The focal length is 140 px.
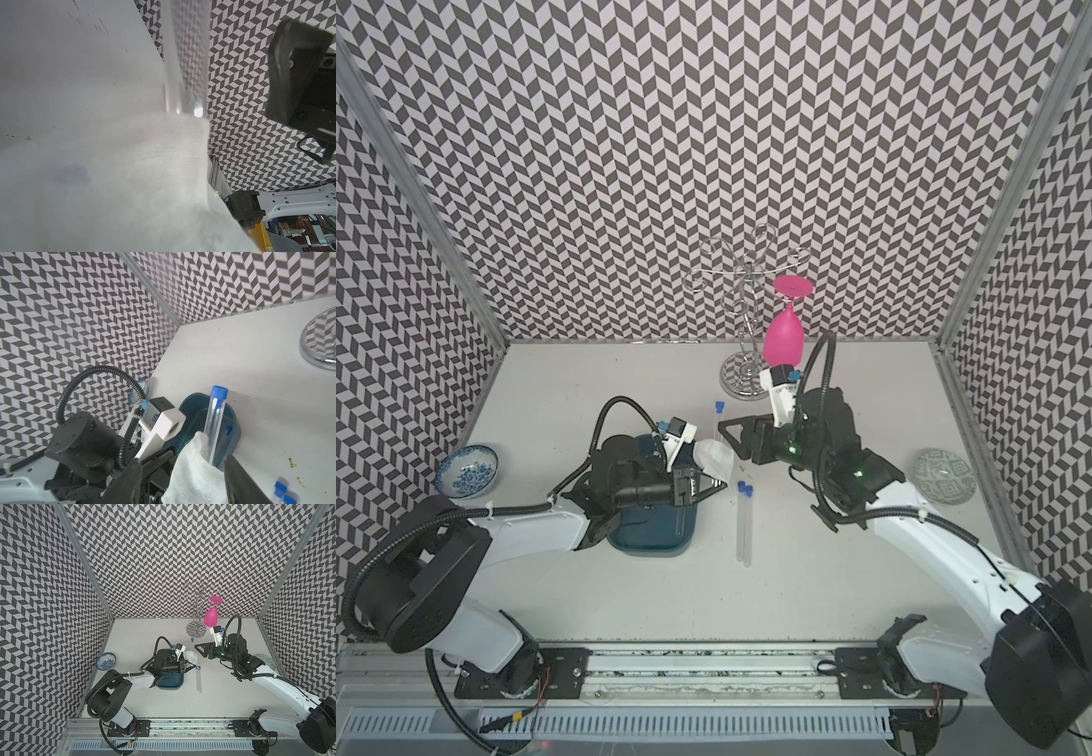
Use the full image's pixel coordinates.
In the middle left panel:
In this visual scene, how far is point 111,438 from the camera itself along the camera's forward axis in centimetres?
21.0

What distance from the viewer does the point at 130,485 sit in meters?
0.069

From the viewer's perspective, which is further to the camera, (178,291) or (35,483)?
(178,291)

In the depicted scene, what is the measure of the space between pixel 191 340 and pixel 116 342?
334 mm

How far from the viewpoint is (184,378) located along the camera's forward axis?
0.538 m

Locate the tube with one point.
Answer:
(212, 422)

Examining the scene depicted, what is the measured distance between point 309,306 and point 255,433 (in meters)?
0.341

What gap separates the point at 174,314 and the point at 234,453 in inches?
26.09

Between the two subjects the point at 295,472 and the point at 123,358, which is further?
the point at 123,358

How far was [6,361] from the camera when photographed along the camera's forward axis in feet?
1.544

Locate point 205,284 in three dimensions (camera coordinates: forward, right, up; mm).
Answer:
(522, 138, 316)

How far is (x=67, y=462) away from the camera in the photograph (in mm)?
178

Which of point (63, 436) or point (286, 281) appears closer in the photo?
point (63, 436)

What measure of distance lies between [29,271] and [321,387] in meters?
0.825

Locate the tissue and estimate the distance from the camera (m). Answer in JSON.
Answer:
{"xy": [195, 470], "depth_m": 0.140}

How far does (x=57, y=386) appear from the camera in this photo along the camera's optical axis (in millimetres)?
554

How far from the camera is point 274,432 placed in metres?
0.268

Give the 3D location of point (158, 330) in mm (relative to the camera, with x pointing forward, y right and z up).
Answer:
(757, -45, 233)

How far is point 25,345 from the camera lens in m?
0.489
